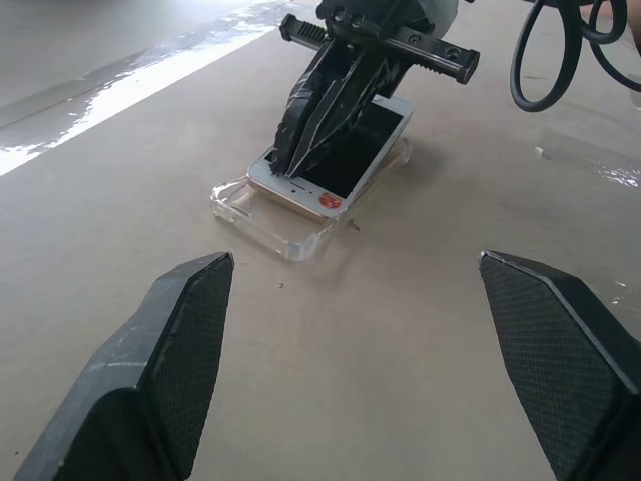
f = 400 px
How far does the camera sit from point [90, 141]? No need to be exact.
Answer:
That's 226 millimeters.
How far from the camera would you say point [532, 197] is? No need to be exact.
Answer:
It's 228 millimeters away.
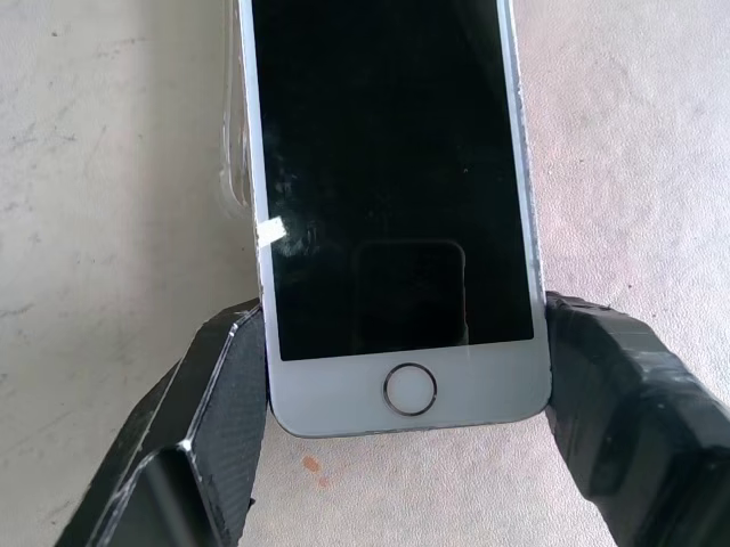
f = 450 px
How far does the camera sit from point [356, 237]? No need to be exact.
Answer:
That's 89 millimeters.
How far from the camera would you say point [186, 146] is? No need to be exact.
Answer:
It's 110 millimeters away.
